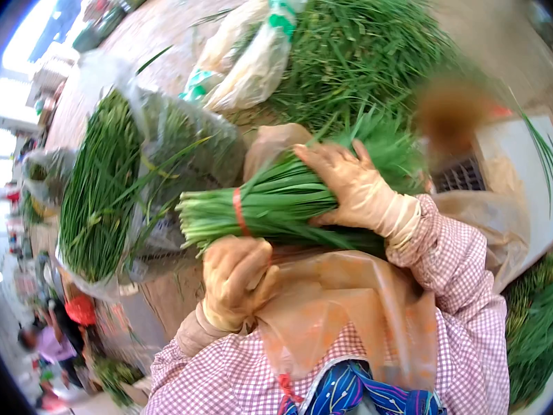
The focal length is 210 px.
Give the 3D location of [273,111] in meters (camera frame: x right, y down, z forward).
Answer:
(-0.015, -0.359, 0.740)

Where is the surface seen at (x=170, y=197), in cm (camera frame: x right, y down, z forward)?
(-24.3, -2.2, 44.1)

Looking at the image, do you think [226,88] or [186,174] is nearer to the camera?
[186,174]

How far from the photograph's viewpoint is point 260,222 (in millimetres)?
279

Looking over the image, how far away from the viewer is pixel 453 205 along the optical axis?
0.994ft

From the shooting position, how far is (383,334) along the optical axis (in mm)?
174

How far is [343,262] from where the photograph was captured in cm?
25.3

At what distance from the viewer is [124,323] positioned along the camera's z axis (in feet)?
3.38

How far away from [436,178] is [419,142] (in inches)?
5.33

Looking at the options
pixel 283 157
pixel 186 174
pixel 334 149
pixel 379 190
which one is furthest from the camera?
pixel 186 174

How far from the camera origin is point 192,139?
47.0 centimetres

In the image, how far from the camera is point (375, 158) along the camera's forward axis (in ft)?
0.96

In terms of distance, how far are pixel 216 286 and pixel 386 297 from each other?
0.19 m

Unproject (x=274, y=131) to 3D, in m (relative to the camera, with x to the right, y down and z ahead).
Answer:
(-0.004, -0.132, 0.353)

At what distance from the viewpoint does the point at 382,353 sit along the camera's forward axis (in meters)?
0.16

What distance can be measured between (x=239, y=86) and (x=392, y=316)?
2.441 ft

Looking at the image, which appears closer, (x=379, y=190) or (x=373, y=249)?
(x=379, y=190)

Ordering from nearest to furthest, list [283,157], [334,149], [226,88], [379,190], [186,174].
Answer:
[379,190] < [334,149] < [283,157] < [186,174] < [226,88]

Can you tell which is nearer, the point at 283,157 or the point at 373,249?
the point at 373,249

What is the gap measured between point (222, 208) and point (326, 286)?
181mm

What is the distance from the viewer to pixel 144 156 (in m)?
0.35

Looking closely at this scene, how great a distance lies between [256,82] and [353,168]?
0.60m

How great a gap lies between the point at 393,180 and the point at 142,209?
1.573 feet
